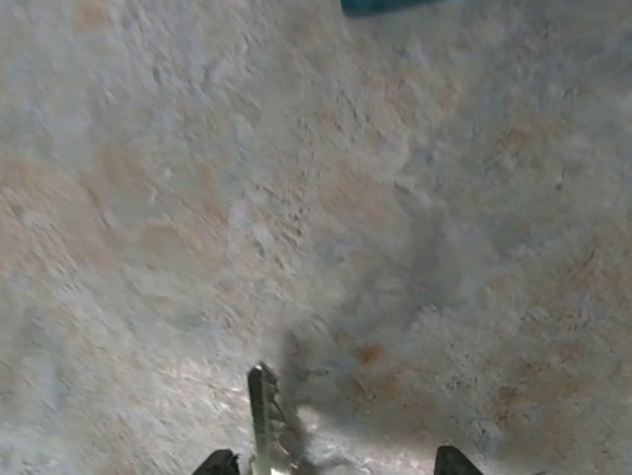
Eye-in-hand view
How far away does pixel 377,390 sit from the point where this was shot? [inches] roughly 4.3 in
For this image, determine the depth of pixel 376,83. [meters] roughly 0.103 m
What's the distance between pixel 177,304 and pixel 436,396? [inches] roughly 2.1 in
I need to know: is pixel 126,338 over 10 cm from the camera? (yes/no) yes
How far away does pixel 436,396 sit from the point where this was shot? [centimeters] roughly 10.7 cm
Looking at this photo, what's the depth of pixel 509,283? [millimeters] roughly 101 mm
